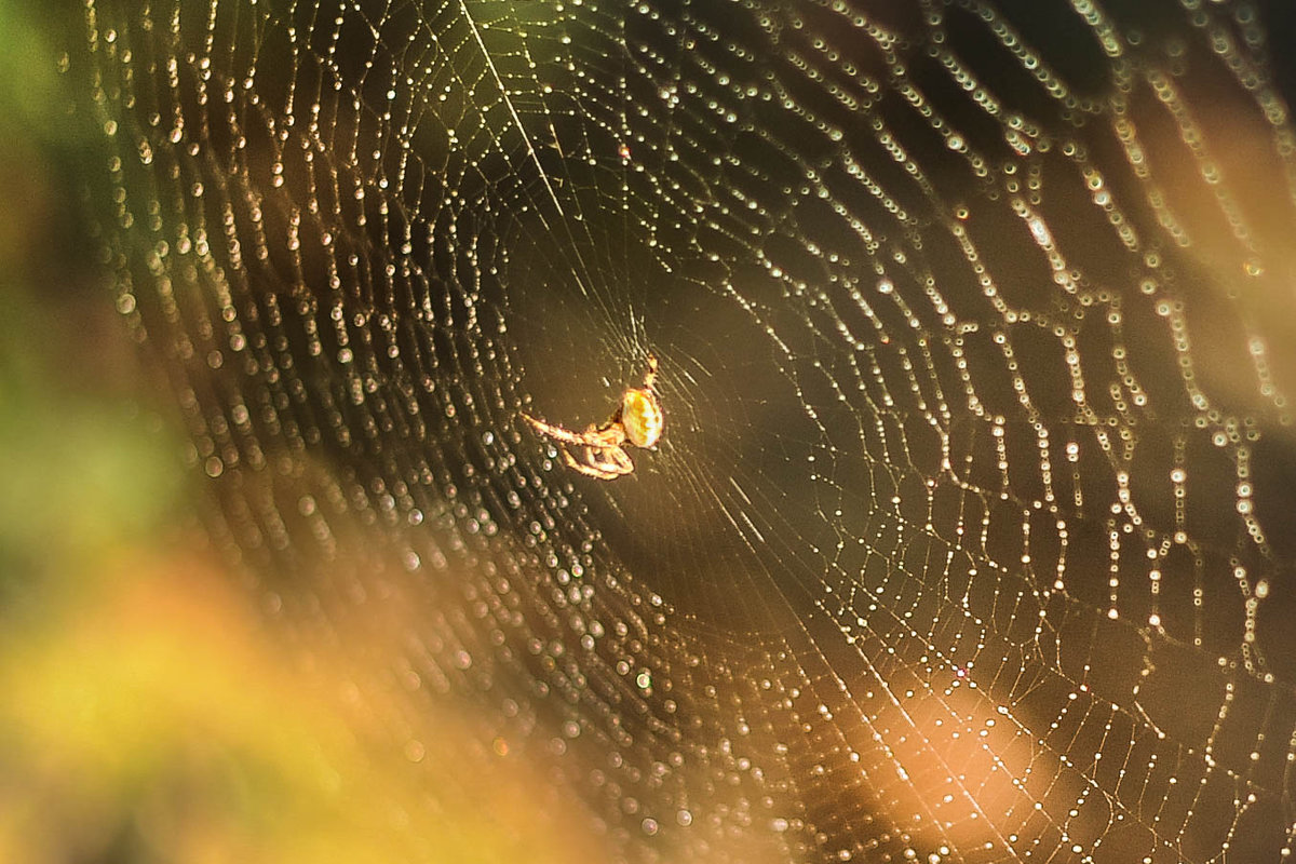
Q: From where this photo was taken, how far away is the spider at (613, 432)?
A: 12.6 centimeters.
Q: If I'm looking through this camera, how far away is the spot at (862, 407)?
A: 11.3 centimeters.
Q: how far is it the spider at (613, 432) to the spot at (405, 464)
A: 3.1 centimeters.
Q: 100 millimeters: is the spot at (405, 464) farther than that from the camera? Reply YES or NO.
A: YES.
